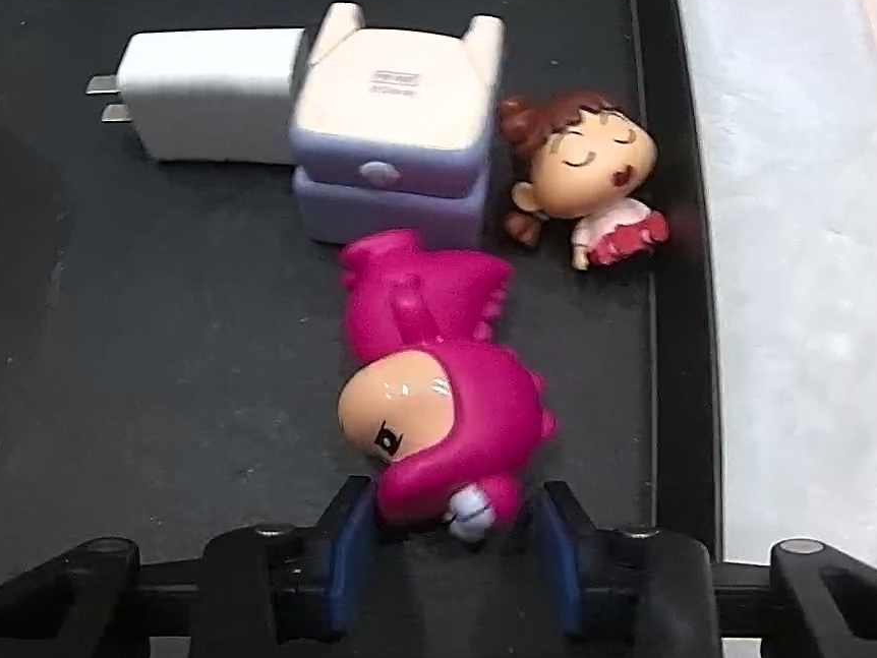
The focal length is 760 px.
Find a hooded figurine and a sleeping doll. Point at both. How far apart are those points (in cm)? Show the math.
Hooded figurine: pixel (436, 377), depth: about 13.0 cm
Sleeping doll: pixel (589, 193), depth: about 17.1 cm
Offset across the image: about 5.1 cm
Depth offset = 17.1 - 13.0 = 4.1 cm
Straight-line distance = sqrt(offset across the image^2 + depth offset^2) = sqrt(5.1^2 + 4.1^2) = 6.5 cm
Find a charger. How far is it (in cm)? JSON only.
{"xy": [202, 92], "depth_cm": 17.4}
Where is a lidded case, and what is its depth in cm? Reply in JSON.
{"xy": [396, 142], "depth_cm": 15.5}
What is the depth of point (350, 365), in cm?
17.8
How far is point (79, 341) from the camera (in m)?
0.179
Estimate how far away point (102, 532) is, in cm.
15.9
